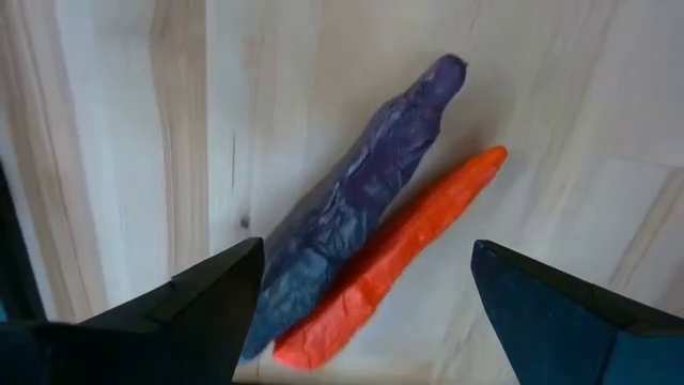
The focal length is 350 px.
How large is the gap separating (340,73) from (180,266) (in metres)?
0.13

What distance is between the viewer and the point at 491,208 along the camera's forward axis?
164mm

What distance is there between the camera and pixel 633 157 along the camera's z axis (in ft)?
0.51

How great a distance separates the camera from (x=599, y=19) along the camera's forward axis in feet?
0.43

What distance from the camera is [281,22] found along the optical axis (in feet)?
0.43

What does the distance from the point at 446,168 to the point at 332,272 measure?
6.8cm

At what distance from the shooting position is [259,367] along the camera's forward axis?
8.27 inches

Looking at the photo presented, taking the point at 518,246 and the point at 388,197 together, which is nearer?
the point at 388,197

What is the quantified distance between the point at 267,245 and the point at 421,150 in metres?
0.09

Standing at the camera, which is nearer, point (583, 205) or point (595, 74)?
point (595, 74)

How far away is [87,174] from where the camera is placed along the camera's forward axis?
0.16m

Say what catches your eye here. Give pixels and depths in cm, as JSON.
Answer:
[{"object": "purple chili", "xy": [358, 198], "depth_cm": 13.4}, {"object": "orange-red chili", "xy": [401, 257], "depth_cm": 15.1}]

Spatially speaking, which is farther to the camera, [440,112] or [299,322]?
[299,322]

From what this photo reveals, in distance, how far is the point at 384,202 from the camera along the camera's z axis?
13.6cm

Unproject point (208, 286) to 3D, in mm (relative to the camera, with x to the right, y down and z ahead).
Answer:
(-28, 19, 71)

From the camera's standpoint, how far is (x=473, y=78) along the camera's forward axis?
5.50 inches

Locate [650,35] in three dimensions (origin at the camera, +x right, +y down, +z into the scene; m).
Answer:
(0.119, -0.062, 0.133)

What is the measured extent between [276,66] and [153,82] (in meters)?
0.05
